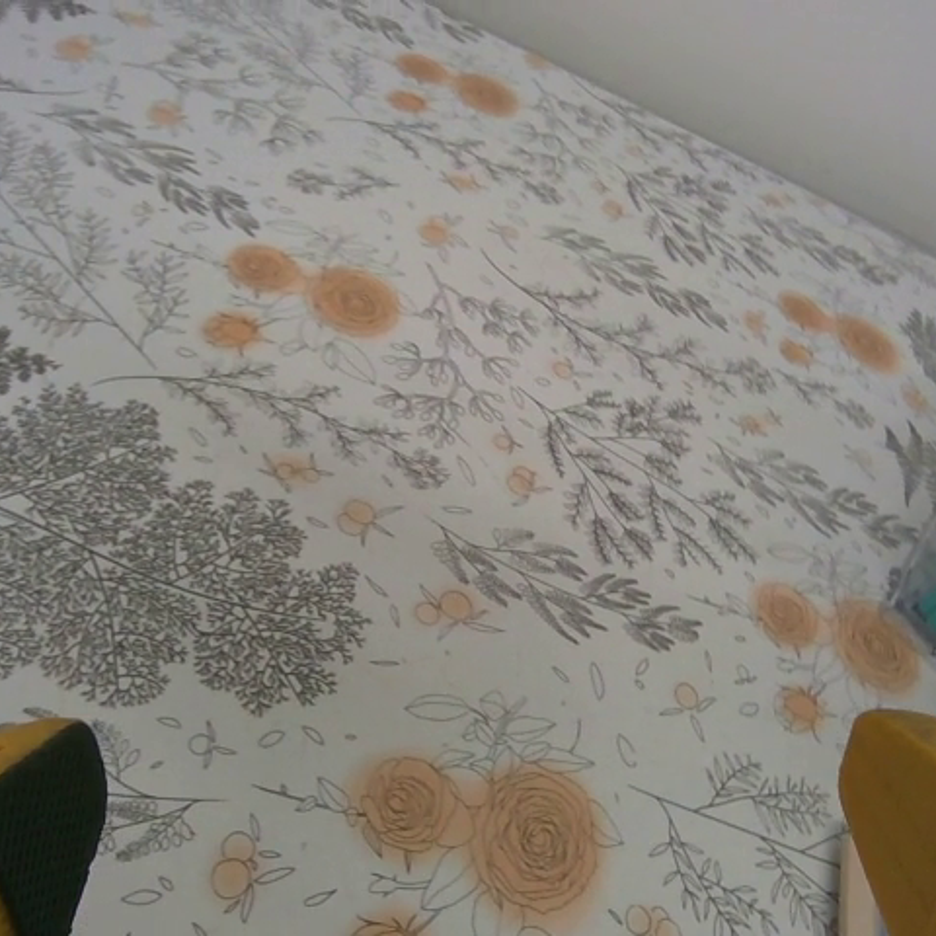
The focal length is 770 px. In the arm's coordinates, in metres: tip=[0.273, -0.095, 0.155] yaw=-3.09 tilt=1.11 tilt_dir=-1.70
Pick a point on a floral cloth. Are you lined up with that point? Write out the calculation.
Floral cloth: pixel (355, 418)
Where the gripper would land, going straight down: (297, 906)
Gap right in the image: about 0.003 m
Gap up in the image: about 0.167 m
Image right, in the arm's axes = (cos(yaw), sin(yaw)) = (cos(-3.09), sin(-3.09)) = (-0.999, -0.052)
Image up, in the arm's axes = (-sin(yaw), cos(yaw)) = (0.052, -0.999)
Move = gap right * image right + gap up * image up = 0.003 * (-0.999, -0.052) + 0.167 * (0.052, -0.999) = (0.006, -0.167) m
Goal = tip + move = (0.273, -0.095) + (0.006, -0.167) = (0.279, -0.262) m
Distance to move = sqrt(0.006^2 + (-0.167)^2) = 0.167 m
Lined up (within 0.02 m)? 0.167 >= 0.02, so no
